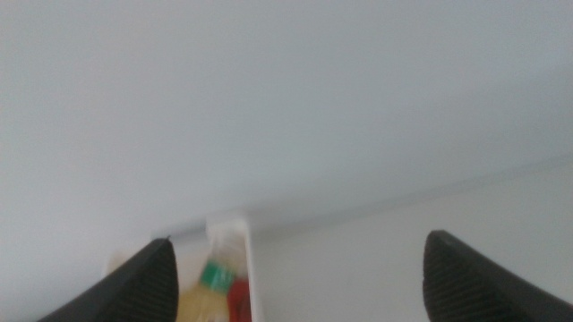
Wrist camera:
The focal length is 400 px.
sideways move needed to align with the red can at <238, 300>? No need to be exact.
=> 6 centimeters to the left
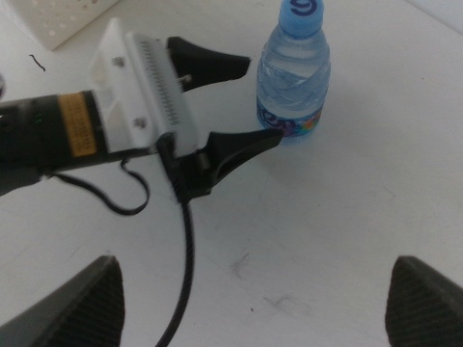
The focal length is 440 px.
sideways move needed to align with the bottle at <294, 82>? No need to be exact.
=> 4 centimeters to the right
